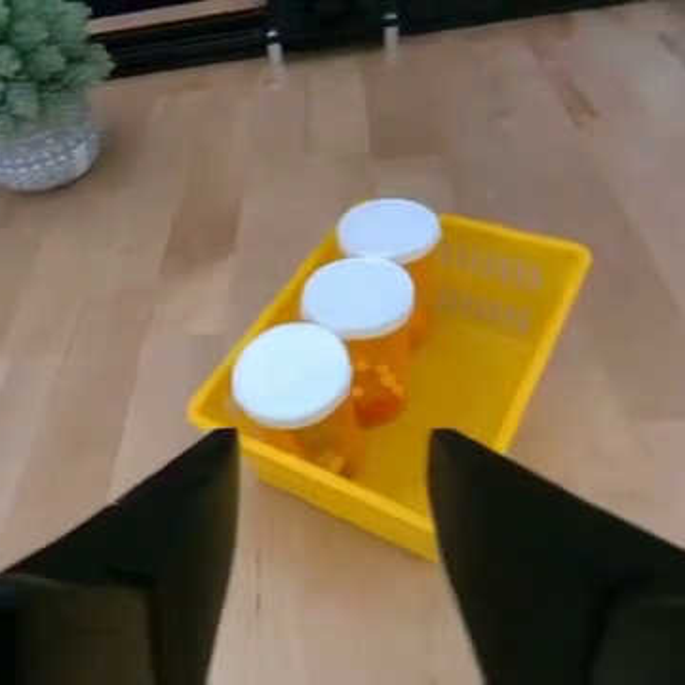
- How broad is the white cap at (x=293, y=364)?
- ~4 centimetres
